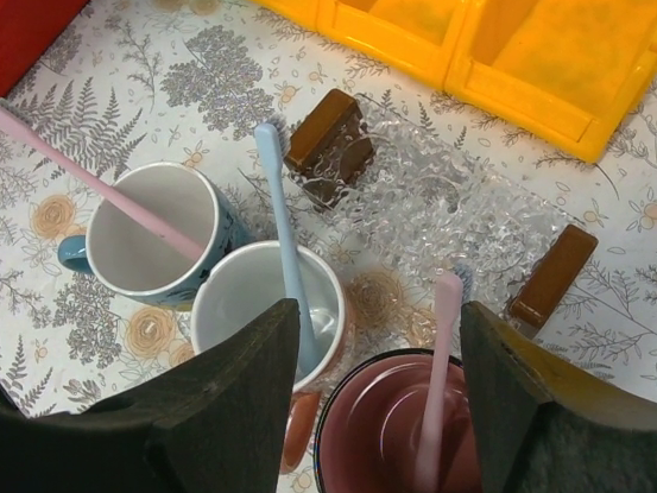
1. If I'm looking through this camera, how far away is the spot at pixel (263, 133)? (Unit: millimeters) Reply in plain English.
Approximately 224 mm.
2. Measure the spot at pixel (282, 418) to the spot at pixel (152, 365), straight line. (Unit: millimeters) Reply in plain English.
297 mm or so.
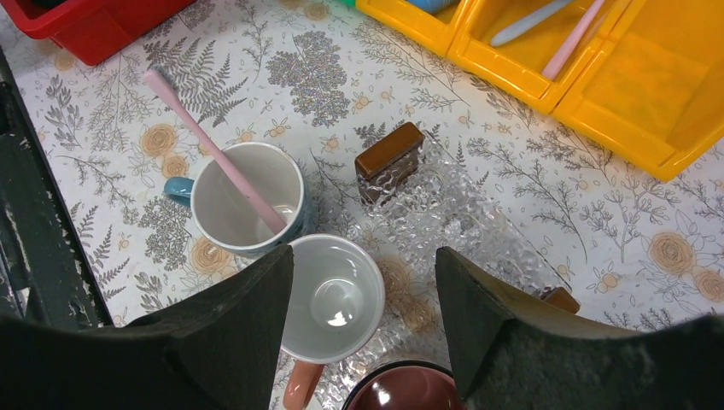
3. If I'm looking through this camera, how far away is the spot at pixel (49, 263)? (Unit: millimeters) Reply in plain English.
Approximately 366 mm.
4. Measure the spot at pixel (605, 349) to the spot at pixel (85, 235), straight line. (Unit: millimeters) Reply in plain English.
458 mm or so.
